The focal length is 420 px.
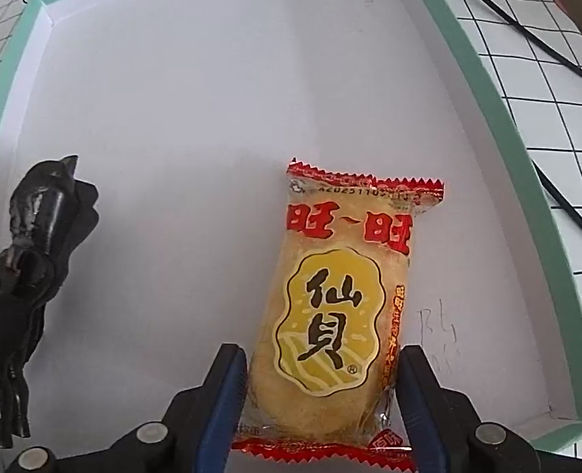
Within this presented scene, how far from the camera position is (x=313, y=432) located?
99 millimetres

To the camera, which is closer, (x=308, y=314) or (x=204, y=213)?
(x=308, y=314)

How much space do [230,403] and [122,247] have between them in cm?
8.9

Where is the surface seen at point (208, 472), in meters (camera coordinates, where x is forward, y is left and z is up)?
(0.076, 0.018, -0.049)

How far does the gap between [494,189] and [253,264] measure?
98mm

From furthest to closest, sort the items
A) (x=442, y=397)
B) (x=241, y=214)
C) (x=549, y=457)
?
(x=241, y=214), (x=442, y=397), (x=549, y=457)

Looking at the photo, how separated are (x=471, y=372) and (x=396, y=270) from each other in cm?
4.9

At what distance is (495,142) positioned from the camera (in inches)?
5.57

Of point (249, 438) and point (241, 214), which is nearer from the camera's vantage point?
point (249, 438)

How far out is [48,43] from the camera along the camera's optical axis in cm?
22.0

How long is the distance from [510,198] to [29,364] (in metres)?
0.205

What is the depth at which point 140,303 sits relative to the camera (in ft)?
0.492

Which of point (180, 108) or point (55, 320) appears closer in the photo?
point (55, 320)

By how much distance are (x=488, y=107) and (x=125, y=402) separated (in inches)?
6.97

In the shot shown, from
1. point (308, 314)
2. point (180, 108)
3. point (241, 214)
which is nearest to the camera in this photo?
point (308, 314)

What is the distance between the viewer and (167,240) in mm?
158

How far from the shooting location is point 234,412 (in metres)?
0.100

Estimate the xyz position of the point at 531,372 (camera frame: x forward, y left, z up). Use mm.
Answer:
(126, -86, -49)

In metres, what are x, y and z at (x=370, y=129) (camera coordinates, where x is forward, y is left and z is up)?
(0.167, -0.033, 0.045)

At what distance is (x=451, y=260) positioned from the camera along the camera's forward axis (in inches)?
5.66

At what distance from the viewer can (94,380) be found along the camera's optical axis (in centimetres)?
14.1

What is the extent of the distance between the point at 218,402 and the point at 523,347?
0.354 ft

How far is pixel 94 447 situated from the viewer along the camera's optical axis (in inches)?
5.17
